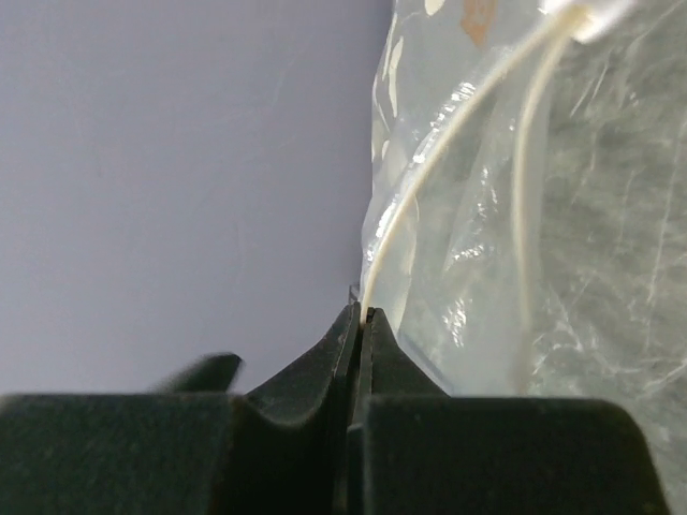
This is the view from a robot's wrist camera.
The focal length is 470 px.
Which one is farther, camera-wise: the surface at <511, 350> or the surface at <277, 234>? The surface at <277, 234>
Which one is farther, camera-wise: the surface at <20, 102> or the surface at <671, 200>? The surface at <20, 102>
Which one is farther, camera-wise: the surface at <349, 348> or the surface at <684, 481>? The surface at <684, 481>
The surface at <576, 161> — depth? 26.0 cm
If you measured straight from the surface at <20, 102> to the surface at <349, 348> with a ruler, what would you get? 41.9 cm
